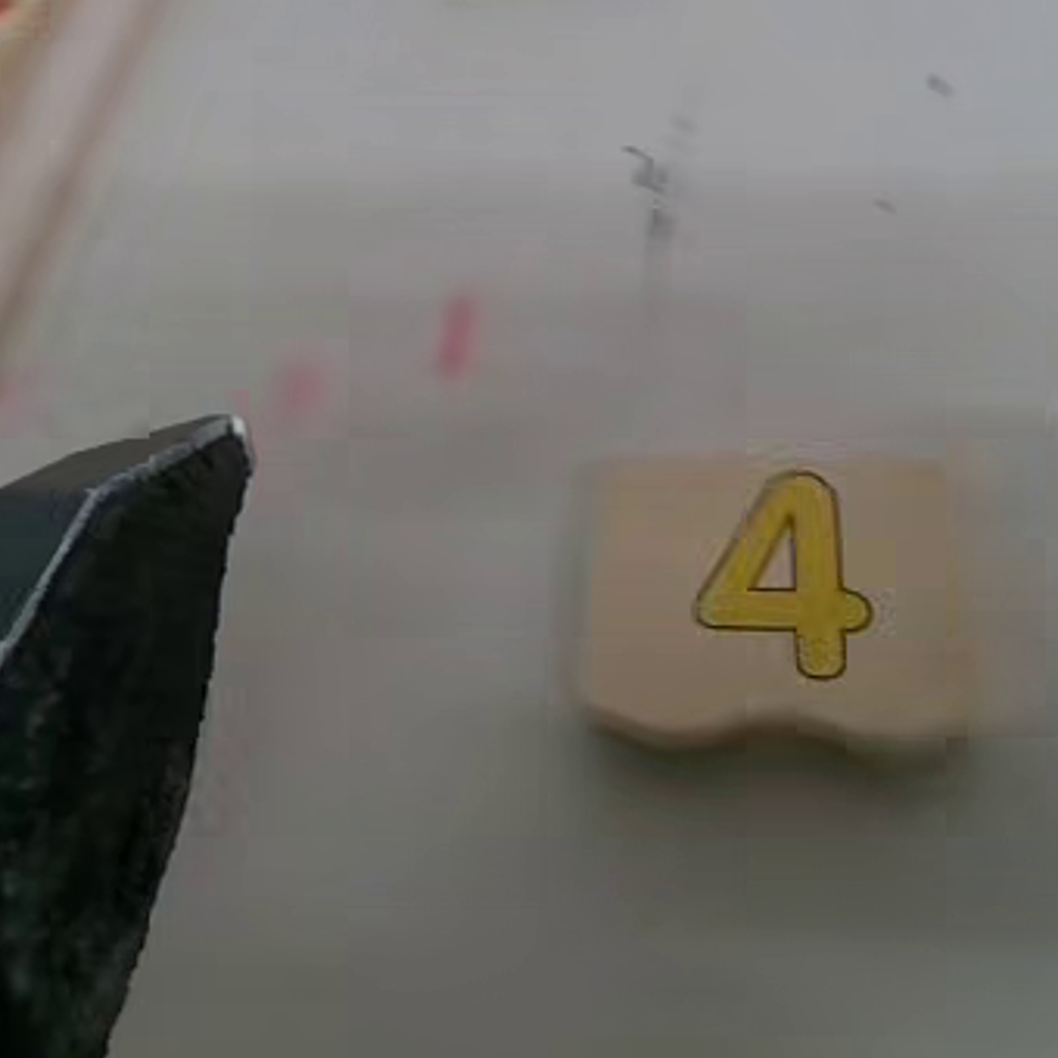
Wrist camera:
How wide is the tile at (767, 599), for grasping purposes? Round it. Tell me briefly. To fit around the tile at (767, 599), the fingers should spread 3 cm.
